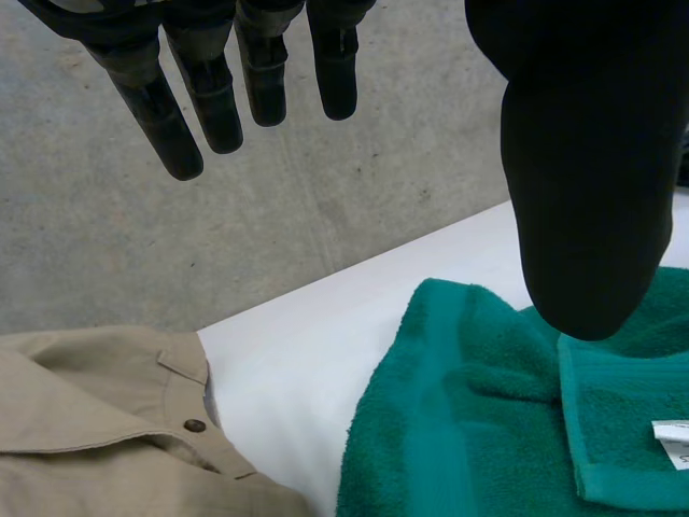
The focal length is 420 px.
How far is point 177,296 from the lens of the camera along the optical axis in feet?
2.135

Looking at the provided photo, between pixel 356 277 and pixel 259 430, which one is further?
pixel 356 277

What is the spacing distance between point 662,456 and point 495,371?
10.4 cm

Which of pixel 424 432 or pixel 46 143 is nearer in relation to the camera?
pixel 424 432

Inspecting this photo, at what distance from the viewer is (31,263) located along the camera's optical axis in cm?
57.3

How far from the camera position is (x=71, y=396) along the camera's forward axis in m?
0.279

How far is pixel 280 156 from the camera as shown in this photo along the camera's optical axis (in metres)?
0.672

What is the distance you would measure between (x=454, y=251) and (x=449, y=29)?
40.0 cm

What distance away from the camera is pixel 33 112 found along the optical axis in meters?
0.541

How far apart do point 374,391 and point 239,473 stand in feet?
0.360

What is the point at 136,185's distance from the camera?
0.602 m

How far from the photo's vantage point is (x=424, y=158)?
0.768 meters

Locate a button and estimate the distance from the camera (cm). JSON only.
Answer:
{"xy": [195, 425], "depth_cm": 35.6}

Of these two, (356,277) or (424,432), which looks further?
(356,277)

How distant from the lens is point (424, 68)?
73.5 cm

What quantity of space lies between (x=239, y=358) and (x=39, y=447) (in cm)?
27.8

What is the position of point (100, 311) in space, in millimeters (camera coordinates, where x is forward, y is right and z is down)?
(616, -359, 73)

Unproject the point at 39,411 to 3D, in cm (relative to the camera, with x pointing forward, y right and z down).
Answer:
(26.0, -19.0, 9.3)
